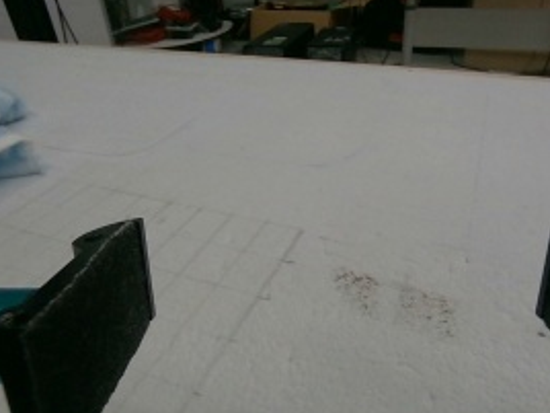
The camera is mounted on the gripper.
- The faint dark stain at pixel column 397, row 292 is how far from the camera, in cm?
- 17.7 centimetres
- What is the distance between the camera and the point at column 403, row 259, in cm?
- 19.3 centimetres
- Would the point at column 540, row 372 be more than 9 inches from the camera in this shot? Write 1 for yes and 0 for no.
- 0
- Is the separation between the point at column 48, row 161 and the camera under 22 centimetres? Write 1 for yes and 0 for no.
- 0
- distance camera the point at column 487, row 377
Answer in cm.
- 14.1 centimetres
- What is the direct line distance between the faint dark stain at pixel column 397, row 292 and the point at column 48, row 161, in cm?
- 24.5 centimetres
